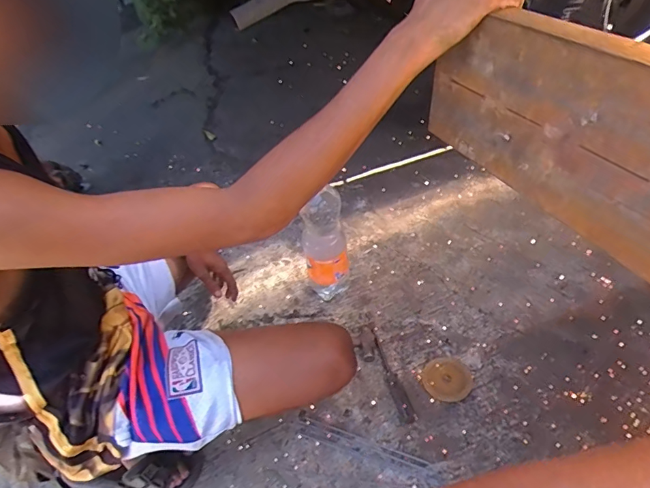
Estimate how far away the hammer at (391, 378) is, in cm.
93.0
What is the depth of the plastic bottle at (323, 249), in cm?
100.5
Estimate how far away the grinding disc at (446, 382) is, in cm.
91.1
